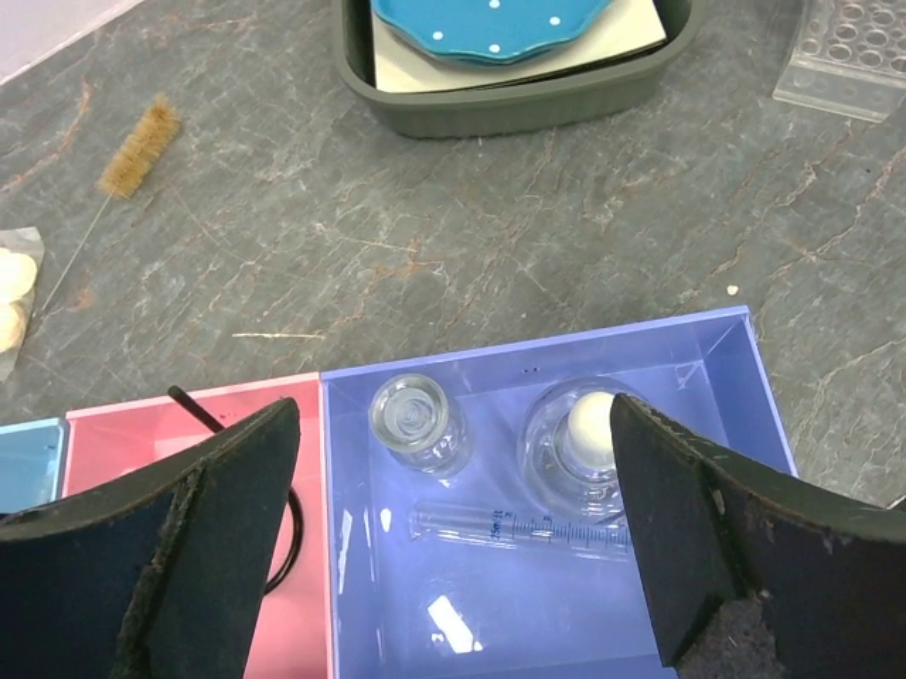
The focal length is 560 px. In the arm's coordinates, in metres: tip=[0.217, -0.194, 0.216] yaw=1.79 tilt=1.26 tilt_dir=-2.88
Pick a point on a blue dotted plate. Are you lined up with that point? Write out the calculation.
Blue dotted plate: pixel (476, 31)
Spot straight below the gripper: (503, 494)
Error right in the picture ~ -0.004 m
Error up in the picture ~ 0.314 m
Picture right, in the arm's axes = (cos(yaw), sin(yaw)) = (cos(1.79), sin(1.79)) = (-0.217, 0.976)
Picture up, in the arm's axes = (-sin(yaw), cos(yaw)) = (-0.976, -0.217)
Move = error right * picture right + error up * picture up = -0.004 * (-0.217, 0.976) + 0.314 * (-0.976, -0.217) = (-0.306, -0.072) m
New position = tip + move = (0.217, -0.194) + (-0.306, -0.072) = (-0.089, -0.266) m
Distance to move = sqrt((-0.306)**2 + (-0.072)**2) = 0.314 m
Lined up (within 0.02 m)? 0.314 >= 0.02, so no
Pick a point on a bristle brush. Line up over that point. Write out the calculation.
Bristle brush: pixel (156, 130)
Spot straight below the gripper: (503, 494)
Error right in the picture ~ -0.271 m
Error up in the picture ~ 0.292 m
Picture right, in the arm's axes = (cos(yaw), sin(yaw)) = (cos(1.79), sin(1.79)) = (-0.217, 0.976)
Picture up, in the arm's axes = (-sin(yaw), cos(yaw)) = (-0.976, -0.217)
Move = error right * picture right + error up * picture up = -0.271 * (-0.217, 0.976) + 0.292 * (-0.976, -0.217) = (-0.226, -0.328) m
New position = tip + move = (0.217, -0.194) + (-0.226, -0.328) = (-0.009, -0.522) m
Distance to move = sqrt((-0.226)**2 + (-0.328)**2) = 0.398 m
Lined up before moving (within 0.02 m)? 0.398 >= 0.02, so no
